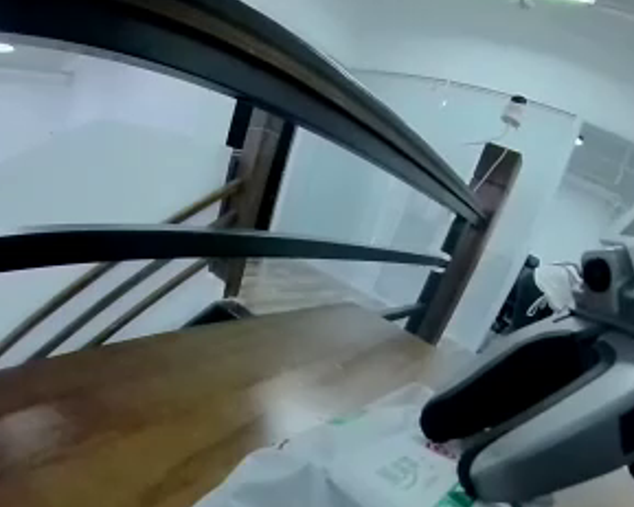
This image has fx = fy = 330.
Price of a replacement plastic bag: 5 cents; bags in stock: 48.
(1) Relative to the camera, is the surface at (505,222) nearer than the surface at (367,483)? Answer yes or no.
Solution: no
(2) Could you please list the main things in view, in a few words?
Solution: Wooden surface, dark railings, posts, white plastic, gripper, pale walls
(3) Checking: how far is the surface at (472,466) from my camera right now? Round it.
Solution: 0.1 metres
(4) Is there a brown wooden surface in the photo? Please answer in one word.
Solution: Yes
(5) Which one's further back, the surface at (514,115) or the point at pixel (352,472)?
Solution: the surface at (514,115)
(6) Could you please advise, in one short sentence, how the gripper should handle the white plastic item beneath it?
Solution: Pinch a loose fold gently and lift slowly so it doesn't tear.
(7) Depth-wise, which is further back, the surface at (488,161) or the surface at (189,102)?
Solution: the surface at (189,102)
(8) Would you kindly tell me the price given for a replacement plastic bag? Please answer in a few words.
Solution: 5 cents
